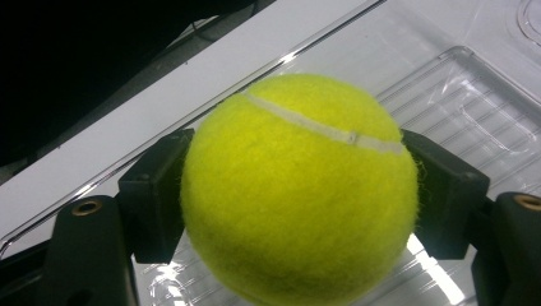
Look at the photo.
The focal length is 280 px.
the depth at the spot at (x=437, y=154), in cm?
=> Its depth is about 8.1 cm.
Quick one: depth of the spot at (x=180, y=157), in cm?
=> Its depth is about 8.5 cm.
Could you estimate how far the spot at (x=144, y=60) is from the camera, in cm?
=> 110.2 cm, roughly.
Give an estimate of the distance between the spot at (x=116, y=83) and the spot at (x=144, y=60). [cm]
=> 14.5 cm
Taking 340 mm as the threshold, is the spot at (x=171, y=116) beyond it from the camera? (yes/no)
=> No
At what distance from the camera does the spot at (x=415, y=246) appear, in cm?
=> Its depth is about 14.1 cm.
